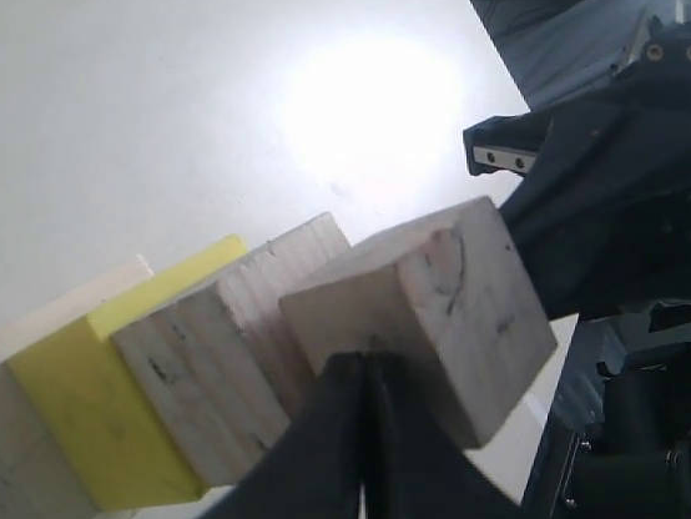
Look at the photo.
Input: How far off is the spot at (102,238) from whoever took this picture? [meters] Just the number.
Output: 0.327
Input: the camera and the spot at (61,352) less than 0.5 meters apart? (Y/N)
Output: Y
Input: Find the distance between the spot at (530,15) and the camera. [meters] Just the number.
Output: 2.329
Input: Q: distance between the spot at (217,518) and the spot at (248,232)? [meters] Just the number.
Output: 0.338
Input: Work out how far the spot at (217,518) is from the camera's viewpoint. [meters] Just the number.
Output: 0.067
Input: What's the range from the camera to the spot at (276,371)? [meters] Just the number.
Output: 0.143
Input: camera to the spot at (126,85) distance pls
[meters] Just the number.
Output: 0.365
